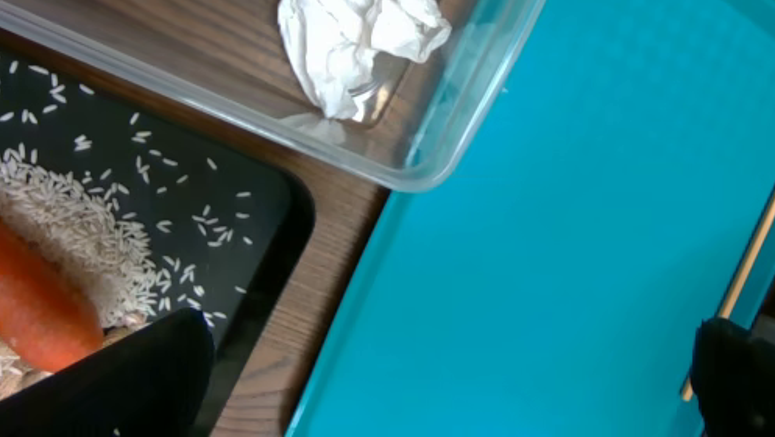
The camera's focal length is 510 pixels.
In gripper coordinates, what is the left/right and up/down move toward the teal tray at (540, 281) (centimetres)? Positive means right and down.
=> [5.7, 14.9]
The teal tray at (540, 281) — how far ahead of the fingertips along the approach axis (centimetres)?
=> 19.4
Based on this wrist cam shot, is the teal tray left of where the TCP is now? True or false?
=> False.
